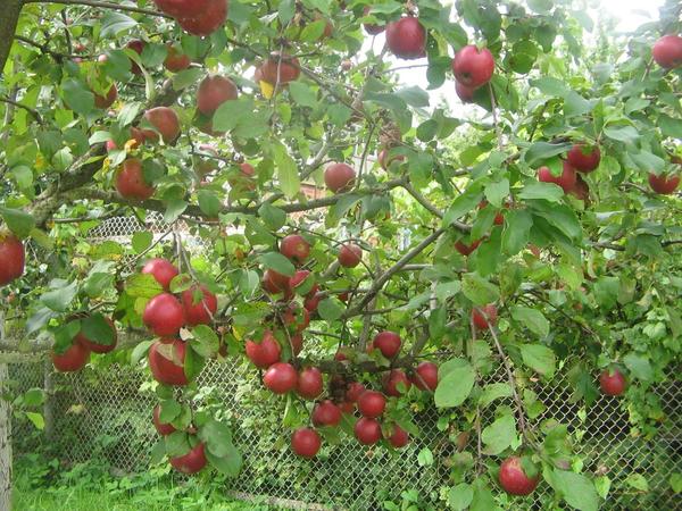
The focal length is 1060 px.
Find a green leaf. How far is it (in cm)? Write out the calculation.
Position in the image: (455, 385)
Endpoints: (439, 407), (470, 365)
Apparent size = sqrt((470 - 439)^2 + (407 - 365)^2) = 52 px
Real size ≈ 7.7 cm
Distance from the camera = focal length * real size / apparent size = 1060 * 7.7 / 52 = 157.0 cm
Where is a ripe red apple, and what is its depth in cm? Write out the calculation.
Position in the image: (167, 361)
Endpoints: (164, 340), (172, 384)
Apparent size = sqrt((172 - 164)^2 + (384 - 340)^2) = 45 px
Real size ≈ 6.8 cm
Distance from the camera = focal length * real size / apparent size = 1060 * 6.8 / 45 = 160.2 cm
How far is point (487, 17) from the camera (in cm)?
178.6
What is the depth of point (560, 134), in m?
1.715
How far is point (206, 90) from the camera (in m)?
1.855
